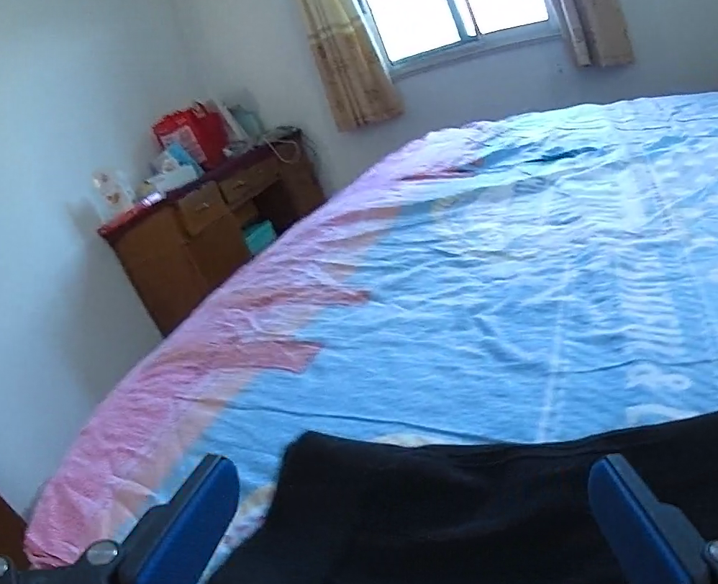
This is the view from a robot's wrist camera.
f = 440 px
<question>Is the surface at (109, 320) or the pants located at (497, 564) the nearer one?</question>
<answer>the pants located at (497, 564)</answer>
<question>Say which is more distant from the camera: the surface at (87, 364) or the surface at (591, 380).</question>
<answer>the surface at (87, 364)</answer>
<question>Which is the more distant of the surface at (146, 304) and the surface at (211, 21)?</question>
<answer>the surface at (211, 21)</answer>
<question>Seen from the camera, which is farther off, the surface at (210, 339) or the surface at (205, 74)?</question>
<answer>the surface at (205, 74)</answer>
